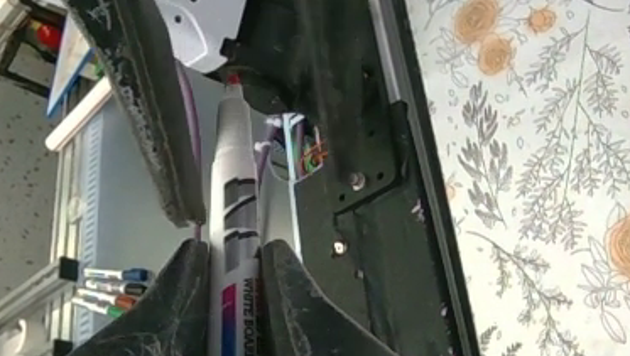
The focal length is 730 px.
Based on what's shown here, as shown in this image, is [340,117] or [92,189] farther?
[92,189]

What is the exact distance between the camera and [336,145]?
0.532 feet

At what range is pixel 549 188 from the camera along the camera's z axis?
0.474 metres

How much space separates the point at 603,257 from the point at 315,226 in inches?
9.45

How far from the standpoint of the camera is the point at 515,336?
460 mm

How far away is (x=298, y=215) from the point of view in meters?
0.630

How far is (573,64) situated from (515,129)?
5.4 centimetres

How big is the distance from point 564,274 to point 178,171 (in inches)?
13.62

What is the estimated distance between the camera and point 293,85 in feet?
1.743

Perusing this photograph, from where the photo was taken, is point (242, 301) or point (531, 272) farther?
point (531, 272)

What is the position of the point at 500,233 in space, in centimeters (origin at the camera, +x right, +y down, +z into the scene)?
(11.9, 3.6, 48.9)

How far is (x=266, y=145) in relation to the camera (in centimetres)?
68.7

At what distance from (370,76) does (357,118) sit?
0.456 metres

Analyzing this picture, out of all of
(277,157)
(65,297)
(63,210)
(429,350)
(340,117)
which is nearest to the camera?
(340,117)

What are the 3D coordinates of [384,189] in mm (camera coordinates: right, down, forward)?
(51, 9, 566)

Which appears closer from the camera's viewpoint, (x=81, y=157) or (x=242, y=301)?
(x=242, y=301)

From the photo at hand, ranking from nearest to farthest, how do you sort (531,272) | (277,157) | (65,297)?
1. (531,272)
2. (277,157)
3. (65,297)

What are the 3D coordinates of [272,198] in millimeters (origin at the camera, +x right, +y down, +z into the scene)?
(-40, 18, 662)

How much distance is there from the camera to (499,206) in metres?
0.496

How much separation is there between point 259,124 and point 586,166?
1.094 ft

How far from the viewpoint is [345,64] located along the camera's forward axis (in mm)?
153

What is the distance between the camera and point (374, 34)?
24.71 inches

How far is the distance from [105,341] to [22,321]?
980mm
